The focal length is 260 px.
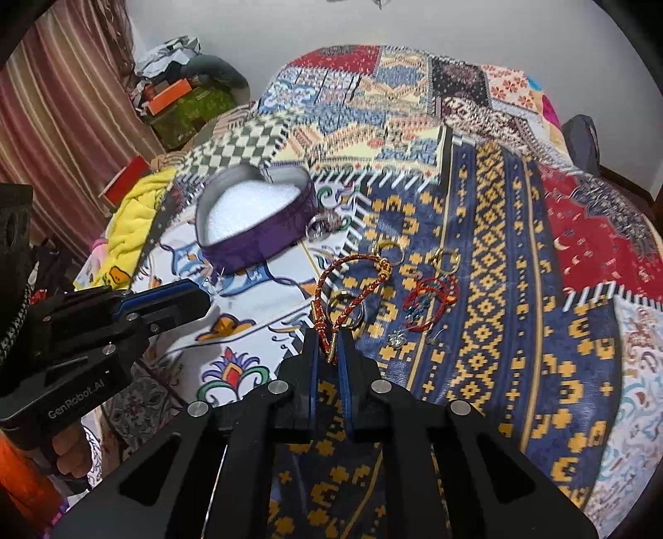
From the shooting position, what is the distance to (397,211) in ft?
0.589

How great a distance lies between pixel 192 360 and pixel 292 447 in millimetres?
84

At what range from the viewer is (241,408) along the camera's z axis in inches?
2.74

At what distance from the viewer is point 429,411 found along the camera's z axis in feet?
0.220

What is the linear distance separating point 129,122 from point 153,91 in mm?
327

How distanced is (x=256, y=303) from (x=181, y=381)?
72 millimetres

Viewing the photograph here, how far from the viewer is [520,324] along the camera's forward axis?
10.9 cm

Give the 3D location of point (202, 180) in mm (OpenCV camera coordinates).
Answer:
(-149, -115, 276)

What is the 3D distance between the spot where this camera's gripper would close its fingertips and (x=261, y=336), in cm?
4.5

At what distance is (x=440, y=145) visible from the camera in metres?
0.187

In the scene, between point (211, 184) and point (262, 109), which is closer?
point (211, 184)

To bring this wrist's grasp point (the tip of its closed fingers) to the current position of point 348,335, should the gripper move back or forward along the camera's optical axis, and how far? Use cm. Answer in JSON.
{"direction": "back", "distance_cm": 1.8}

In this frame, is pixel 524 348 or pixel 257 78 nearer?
pixel 524 348

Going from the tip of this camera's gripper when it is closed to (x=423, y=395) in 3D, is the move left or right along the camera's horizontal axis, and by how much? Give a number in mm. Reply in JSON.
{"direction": "right", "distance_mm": 51}

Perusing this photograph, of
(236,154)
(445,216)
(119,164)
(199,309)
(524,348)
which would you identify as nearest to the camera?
(524,348)

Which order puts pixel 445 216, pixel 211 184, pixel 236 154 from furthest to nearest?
pixel 236 154 > pixel 211 184 > pixel 445 216

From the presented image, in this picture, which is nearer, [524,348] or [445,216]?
[524,348]

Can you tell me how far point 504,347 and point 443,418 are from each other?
75 millimetres

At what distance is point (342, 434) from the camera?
10.7cm

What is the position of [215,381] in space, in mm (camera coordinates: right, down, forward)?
(-64, 64, 134)

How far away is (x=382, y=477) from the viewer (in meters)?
0.092

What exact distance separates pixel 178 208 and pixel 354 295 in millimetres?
244

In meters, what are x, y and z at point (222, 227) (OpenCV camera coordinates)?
(-0.074, -0.034, 0.176)

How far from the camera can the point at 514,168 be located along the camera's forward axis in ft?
0.503

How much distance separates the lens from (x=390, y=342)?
0.134 metres

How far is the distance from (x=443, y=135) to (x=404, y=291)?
0.166 m

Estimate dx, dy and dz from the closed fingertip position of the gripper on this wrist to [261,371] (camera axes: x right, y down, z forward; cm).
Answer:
(-3.6, 1.8, 0.5)
